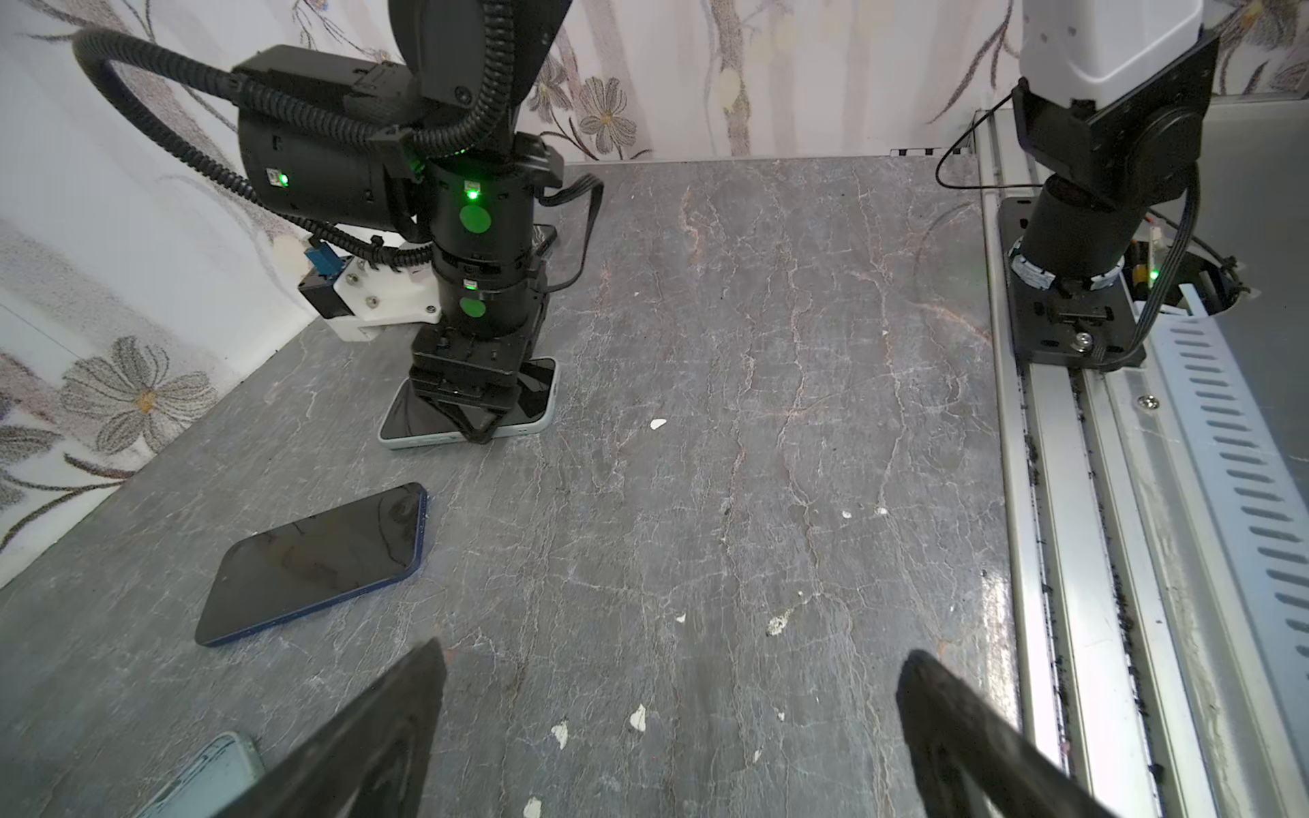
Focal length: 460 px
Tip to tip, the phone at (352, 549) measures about 150 mm.
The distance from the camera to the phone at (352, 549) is 319 mm.
